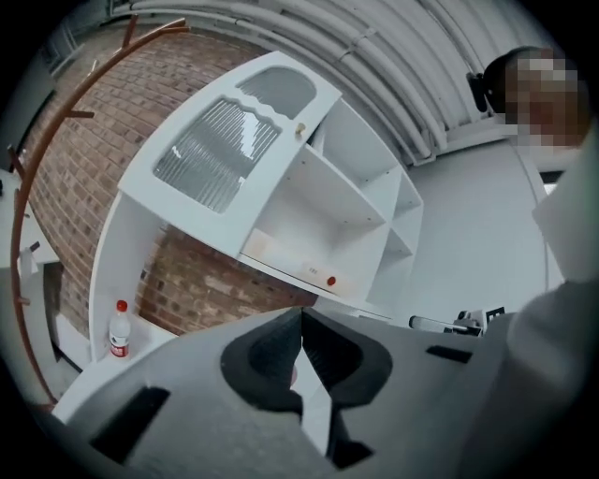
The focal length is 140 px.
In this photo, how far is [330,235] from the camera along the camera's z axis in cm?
63.2

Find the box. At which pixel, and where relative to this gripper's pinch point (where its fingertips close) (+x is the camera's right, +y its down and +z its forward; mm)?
(282, 259), offset (-46, -9, 183)

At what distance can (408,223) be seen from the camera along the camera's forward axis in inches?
25.62

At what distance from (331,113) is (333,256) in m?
0.60

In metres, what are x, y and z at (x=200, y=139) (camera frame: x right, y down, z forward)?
(-0.199, -0.199, 0.214)

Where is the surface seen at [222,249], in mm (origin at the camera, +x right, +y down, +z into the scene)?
(-139, 19, 234)

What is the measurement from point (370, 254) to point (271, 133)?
463 millimetres

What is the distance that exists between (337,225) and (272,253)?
43.9 cm

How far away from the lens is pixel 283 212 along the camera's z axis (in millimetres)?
537

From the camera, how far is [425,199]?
927 millimetres

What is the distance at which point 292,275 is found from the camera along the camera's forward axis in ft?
1.00

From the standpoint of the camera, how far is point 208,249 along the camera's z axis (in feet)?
1.60

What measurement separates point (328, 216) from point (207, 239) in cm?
50.8

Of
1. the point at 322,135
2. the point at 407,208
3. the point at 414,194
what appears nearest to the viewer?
the point at 322,135

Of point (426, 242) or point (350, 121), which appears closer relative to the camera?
point (350, 121)

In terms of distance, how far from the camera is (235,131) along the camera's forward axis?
241 millimetres

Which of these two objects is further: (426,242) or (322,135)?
(426,242)

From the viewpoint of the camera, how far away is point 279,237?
0.53 metres
